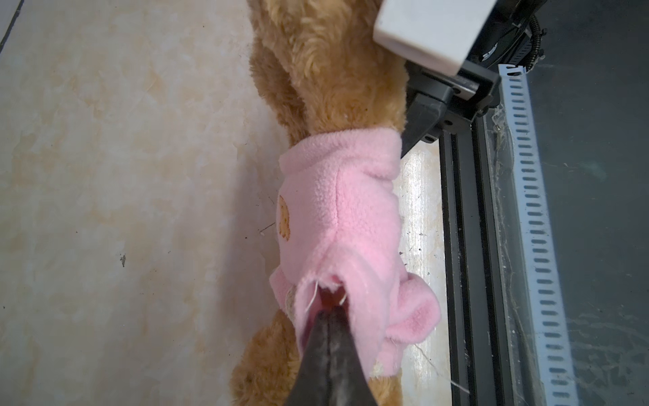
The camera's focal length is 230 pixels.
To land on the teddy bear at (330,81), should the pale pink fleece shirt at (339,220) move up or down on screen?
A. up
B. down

A. up

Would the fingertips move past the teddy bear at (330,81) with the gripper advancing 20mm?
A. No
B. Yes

A. No

